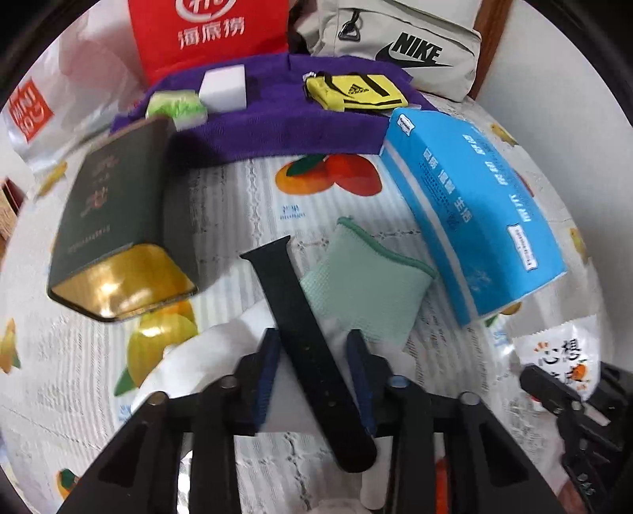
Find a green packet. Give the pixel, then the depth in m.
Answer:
[176, 106], 0.151 m

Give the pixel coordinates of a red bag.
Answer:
(209, 31)

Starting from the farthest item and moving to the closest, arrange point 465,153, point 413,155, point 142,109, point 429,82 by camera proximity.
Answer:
1. point 429,82
2. point 142,109
3. point 413,155
4. point 465,153

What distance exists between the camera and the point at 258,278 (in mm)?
139

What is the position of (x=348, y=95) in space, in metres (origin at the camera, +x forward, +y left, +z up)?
(0.205, -0.038, 0.191)

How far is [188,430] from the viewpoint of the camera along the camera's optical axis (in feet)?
0.20

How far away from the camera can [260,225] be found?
15.5 cm

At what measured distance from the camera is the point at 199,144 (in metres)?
0.15

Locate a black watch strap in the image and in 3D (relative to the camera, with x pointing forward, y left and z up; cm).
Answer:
(306, 332), at (12.1, 0.3, -2.9)

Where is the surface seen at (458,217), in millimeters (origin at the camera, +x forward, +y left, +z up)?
(117, -82, 33)

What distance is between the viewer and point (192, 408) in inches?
2.58

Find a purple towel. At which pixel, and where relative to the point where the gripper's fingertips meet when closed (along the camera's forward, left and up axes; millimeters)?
(285, 118), offset (24, 20, 152)

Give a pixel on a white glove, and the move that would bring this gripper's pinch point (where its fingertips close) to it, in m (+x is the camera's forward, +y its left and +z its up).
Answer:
(222,356), offset (-0.018, 0.046, -0.007)

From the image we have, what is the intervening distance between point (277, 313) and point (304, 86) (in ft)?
0.79

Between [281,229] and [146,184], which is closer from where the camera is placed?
[146,184]

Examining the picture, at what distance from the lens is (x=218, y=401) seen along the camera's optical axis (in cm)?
6.6

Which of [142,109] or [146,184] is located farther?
[142,109]

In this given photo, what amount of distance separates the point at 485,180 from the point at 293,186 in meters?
0.13

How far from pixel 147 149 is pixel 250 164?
92mm

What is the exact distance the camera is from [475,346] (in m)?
0.13

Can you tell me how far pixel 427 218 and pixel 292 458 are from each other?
0.548 feet

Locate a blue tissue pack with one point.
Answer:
(474, 229)

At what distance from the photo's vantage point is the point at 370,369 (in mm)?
85
